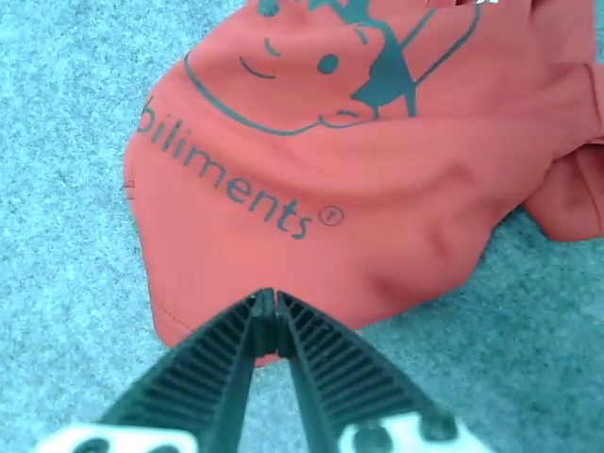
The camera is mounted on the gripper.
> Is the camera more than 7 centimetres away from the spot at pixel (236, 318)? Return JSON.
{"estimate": true}
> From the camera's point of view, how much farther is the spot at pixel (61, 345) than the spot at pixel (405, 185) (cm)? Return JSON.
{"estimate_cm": 3.3}
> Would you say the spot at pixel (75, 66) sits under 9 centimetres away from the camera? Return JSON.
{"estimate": false}
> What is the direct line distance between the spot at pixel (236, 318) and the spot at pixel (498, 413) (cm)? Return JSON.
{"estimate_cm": 14.5}
